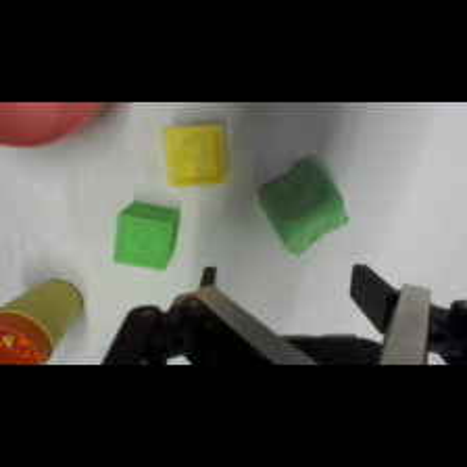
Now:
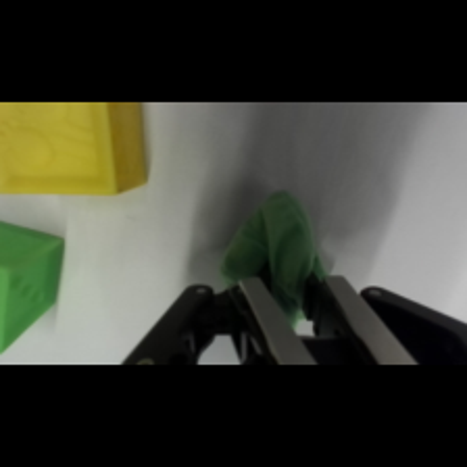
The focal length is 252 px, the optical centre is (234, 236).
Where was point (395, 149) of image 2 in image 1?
[365, 145]
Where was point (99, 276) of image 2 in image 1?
[199, 231]
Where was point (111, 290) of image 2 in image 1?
[205, 239]
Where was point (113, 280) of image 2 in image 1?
[207, 233]
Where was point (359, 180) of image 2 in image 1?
[346, 164]
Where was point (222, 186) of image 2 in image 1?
[267, 174]
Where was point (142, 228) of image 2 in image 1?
[223, 201]
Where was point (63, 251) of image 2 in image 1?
[180, 218]
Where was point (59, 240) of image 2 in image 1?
[178, 212]
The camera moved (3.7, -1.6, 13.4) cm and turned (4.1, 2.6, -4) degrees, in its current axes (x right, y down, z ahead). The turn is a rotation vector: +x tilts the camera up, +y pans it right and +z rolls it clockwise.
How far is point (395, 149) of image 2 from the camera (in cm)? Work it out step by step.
In image 1: (365, 145)
Lens distortion: small
With the camera's turn undone = (365, 145) rotated by (-4.1, -2.6, 4) degrees = (353, 175)
Parallax in x = 353 - 395 = -42 px
Pixels from centre = 353 - 234 = 119 px
Depth = (focal length * move right - pixels from centre * move ahead) / parallax = (252 * 3.7 - 119 * 13.4) / (-42) = (932.4 - 1594.6) / (-42) = -662.2 / (-42) = 15.8 cm
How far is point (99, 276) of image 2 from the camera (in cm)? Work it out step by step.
In image 1: (199, 231)
Lens distortion: small
With the camera's turn undone = (199, 231) rotated by (-4.1, -2.6, 4) degrees = (187, 246)
Parallax in x = 187 - 99 = 88 px
Pixels from centre = 187 - 234 = -47 px
Depth = (focal length * move right - pixels from centre * move ahead) / parallax = (252 * 3.7 - (-47) * 13.4) / 88 = (932.4 - (-629.8)) / 88 = 1562.2 / 88 = 17.8 cm
